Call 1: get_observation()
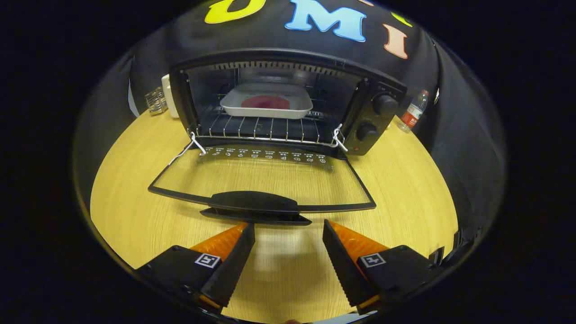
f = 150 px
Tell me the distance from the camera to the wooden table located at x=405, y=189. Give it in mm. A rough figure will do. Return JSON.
{"estimate_mm": 236}
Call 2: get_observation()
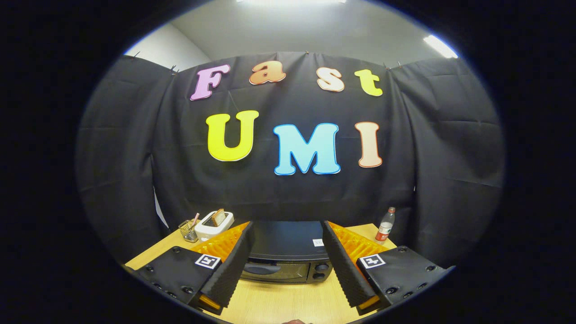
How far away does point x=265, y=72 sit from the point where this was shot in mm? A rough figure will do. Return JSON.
{"estimate_mm": 688}
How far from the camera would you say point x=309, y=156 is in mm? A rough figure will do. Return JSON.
{"estimate_mm": 717}
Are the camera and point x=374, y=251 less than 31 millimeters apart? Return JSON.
{"estimate": false}
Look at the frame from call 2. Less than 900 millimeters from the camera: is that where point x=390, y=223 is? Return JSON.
{"estimate": true}
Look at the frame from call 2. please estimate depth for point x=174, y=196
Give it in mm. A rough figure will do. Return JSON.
{"estimate_mm": 737}
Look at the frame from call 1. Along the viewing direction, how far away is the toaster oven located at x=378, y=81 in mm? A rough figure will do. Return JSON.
{"estimate_mm": 133}
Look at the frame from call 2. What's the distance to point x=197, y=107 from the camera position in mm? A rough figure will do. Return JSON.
{"estimate_mm": 699}
